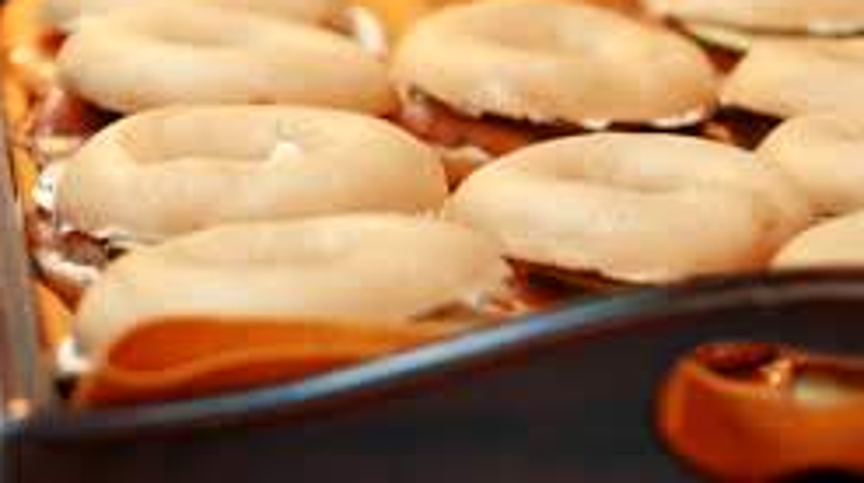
**Report the depth value at the bagel at column 295, row 274.**
85.4 centimetres

**Point column 159, row 61 — depth?**
103.8 centimetres

**What depth does the camera see the bagel sandwich at column 218, row 180 at?**
92.7 centimetres

**More than 200 centimetres between the camera and point column 536, row 218? True or false?**
false

**Depth estimate for point column 571, row 271, please.**
90.7 centimetres

**From where this photo was taken, how far away is point column 554, row 215?**
90.9 centimetres

**Give me the direct distance from the bagel at column 295, row 274 to point column 159, row 61.**
19.9 centimetres

